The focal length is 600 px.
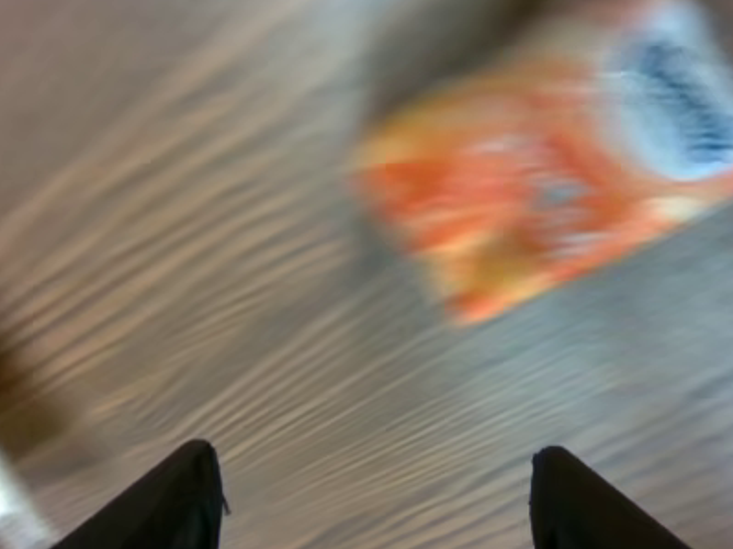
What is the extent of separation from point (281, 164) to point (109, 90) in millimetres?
52

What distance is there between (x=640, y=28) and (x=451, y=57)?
0.043 metres

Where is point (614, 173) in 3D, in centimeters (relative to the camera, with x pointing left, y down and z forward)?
(-5.5, -2.2, 13.0)

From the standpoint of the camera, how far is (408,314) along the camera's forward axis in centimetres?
18.5

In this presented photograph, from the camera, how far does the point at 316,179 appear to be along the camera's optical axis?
0.167 m

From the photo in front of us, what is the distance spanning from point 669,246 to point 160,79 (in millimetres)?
145

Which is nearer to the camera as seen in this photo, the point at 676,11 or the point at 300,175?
the point at 676,11

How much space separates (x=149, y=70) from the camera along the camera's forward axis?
16.0cm

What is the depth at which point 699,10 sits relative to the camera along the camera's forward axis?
0.128m

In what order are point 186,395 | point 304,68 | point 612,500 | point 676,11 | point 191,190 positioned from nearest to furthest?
point 612,500 → point 676,11 → point 304,68 → point 191,190 → point 186,395

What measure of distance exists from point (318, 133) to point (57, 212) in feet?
0.303

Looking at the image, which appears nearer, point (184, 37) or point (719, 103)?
point (719, 103)

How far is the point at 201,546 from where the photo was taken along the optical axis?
0.088m

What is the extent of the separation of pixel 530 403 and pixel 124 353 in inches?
5.62

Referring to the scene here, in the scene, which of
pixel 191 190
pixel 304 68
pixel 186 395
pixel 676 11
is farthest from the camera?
pixel 186 395

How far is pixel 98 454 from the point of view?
25.0 cm

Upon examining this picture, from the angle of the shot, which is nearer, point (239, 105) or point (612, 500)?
point (612, 500)

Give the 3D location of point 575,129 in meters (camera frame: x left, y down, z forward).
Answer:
(-0.045, -0.031, 0.127)

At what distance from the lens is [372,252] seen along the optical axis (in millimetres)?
176

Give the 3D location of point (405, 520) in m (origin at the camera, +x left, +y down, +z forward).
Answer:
(-0.015, 0.096, 0.235)

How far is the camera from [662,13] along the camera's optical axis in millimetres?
119

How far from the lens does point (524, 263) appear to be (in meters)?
0.144
